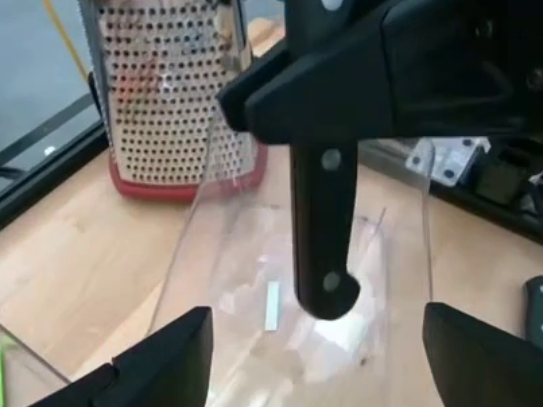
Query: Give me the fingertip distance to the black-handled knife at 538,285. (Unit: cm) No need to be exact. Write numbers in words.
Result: Thirty-two centimetres
